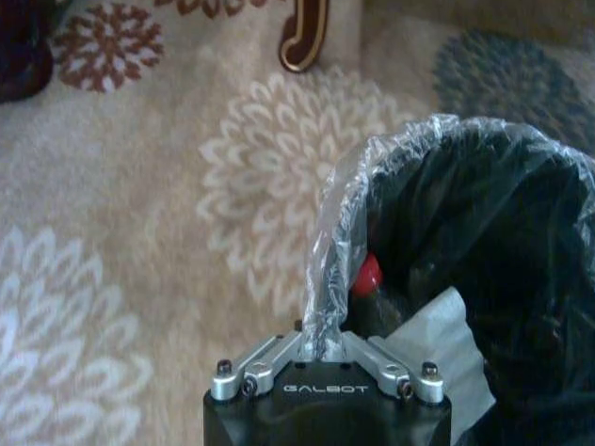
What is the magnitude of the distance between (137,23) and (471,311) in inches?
29.66

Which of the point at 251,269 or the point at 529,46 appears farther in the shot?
the point at 529,46

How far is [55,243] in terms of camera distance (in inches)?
18.31

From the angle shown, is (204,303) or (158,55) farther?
(158,55)

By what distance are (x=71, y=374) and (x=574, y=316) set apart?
1.760ft

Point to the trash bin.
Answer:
[504,241]

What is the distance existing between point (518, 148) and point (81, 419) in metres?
0.504

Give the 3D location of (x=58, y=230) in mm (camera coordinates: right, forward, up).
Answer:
(-370, 474, -9)

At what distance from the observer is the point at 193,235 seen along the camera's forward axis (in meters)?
0.489

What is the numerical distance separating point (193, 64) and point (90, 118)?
0.207m

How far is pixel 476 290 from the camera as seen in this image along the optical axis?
25.9 cm

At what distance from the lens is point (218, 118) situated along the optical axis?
58.6 centimetres

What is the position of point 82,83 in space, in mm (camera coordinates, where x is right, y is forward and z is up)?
(-416, 592, 203)

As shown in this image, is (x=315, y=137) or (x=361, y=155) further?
(x=315, y=137)

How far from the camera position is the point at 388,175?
188 millimetres

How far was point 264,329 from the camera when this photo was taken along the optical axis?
0.442 m

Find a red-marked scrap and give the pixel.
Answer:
[366, 274]

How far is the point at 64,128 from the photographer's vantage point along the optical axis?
1.795ft

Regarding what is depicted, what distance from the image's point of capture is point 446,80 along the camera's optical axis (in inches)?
26.78
